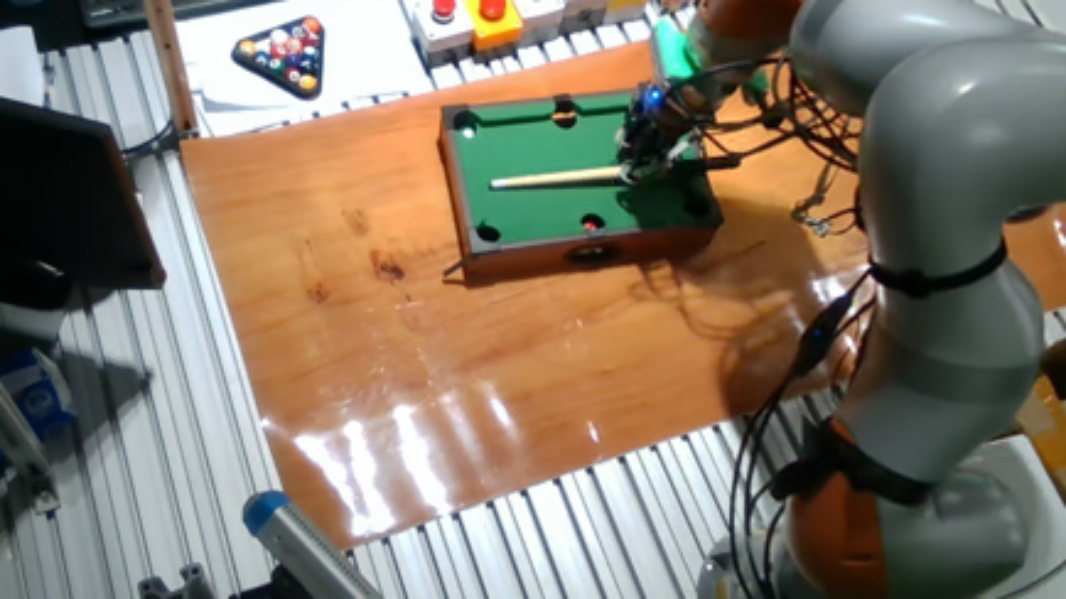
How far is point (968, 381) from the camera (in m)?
0.89
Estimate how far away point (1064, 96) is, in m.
0.80
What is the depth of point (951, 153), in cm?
80.6
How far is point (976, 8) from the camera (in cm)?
94.0
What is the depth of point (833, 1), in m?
1.00
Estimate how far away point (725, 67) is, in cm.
124.8
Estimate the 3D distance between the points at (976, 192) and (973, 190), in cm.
0.3
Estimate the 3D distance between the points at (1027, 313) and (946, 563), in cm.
23.1
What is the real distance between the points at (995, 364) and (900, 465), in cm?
11.4
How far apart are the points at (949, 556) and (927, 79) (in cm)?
41.1
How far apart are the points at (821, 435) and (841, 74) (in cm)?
32.0
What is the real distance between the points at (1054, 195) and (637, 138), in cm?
69.2
